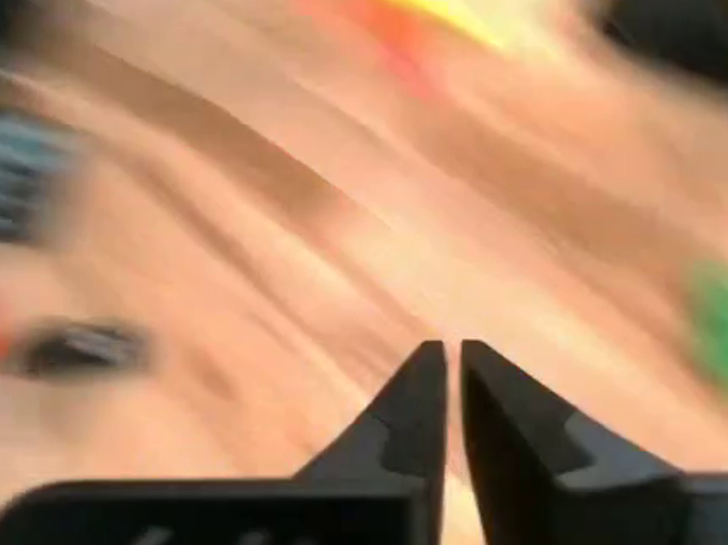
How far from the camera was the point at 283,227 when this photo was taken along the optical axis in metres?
0.337

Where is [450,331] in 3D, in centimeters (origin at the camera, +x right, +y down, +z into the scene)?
(4.5, 3.0, 27.9)

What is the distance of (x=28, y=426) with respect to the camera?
0.433 meters

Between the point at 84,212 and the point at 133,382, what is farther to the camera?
the point at 84,212

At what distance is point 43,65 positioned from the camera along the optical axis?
47.6 cm

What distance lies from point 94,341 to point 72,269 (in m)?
0.061

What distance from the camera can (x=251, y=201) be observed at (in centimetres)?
35.2

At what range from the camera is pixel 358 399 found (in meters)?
0.300

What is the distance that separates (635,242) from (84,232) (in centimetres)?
38.0

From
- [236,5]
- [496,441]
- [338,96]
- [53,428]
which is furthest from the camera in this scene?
[53,428]

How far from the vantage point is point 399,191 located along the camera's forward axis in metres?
0.302

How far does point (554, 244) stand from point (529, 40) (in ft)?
0.353

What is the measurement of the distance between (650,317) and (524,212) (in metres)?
0.076

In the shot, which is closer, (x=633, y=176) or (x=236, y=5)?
(x=633, y=176)

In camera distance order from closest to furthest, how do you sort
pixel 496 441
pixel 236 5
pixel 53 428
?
pixel 496 441
pixel 236 5
pixel 53 428

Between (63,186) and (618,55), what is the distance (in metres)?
0.404

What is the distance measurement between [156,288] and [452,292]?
213 millimetres

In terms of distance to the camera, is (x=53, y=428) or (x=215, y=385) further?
(x=53, y=428)

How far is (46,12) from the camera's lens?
0.483m

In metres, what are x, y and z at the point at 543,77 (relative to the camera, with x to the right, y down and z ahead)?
(0.090, -0.098, 0.270)

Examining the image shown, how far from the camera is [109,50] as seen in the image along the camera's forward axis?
0.437 meters

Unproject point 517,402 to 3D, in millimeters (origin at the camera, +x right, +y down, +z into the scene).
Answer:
(21, 18, 75)

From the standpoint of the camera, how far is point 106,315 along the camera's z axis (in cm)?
40.4
